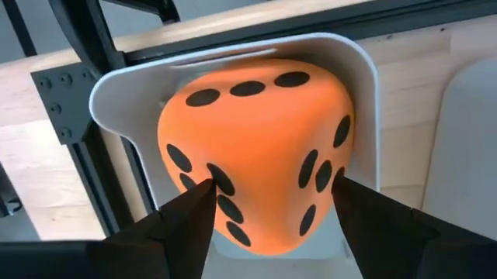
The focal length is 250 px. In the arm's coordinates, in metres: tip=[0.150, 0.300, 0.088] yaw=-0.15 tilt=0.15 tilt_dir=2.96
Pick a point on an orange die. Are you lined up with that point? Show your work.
Orange die: at (256, 156)
Spot straight below the gripper: (273, 186)
Offset right in the picture: about -0.006 m
Offset up in the picture: about 0.019 m
Picture right, in the arm's axes = (cos(yaw), sin(yaw)) = (cos(-0.15), sin(-0.15)) = (0.989, -0.149)
Picture up, in the arm's axes = (-sin(yaw), cos(yaw)) = (0.149, 0.989)
Move = offset right * picture right + offset up * picture up = -0.006 * (0.989, -0.149) + 0.019 * (0.149, 0.989) = (-0.003, 0.020) m
Goal = tip + move = (0.150, 0.300) + (-0.003, 0.020) = (0.147, 0.320) m
Length of the move = sqrt((-0.003)^2 + 0.020^2) = 0.02022 m
Lined up (within 0.02 m)? 0.02022 >= 0.02, so no
